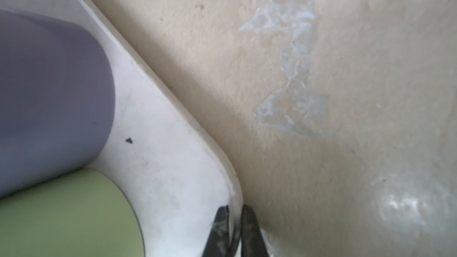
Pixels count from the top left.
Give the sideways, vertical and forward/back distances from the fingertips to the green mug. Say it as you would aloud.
Left: seven centimetres / down: zero centimetres / back: zero centimetres.
